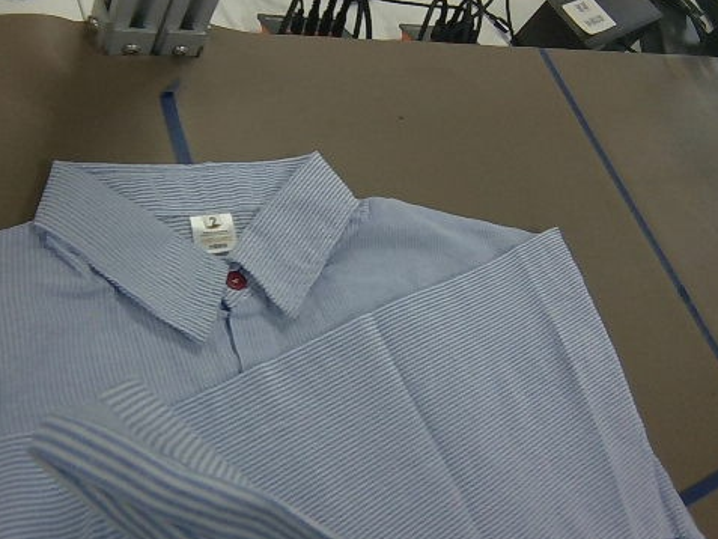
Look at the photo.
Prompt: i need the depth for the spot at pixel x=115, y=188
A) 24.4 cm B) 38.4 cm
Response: B)

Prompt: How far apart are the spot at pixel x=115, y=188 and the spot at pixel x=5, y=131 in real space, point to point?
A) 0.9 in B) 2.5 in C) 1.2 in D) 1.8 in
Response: B)

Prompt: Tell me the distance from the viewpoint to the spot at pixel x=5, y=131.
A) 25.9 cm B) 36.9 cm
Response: B)

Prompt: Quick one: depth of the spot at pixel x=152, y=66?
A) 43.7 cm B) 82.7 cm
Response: A)

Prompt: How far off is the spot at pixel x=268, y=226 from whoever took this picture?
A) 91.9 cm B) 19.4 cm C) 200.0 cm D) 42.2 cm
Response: D)

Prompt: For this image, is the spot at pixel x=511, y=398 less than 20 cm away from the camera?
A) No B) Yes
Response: A)

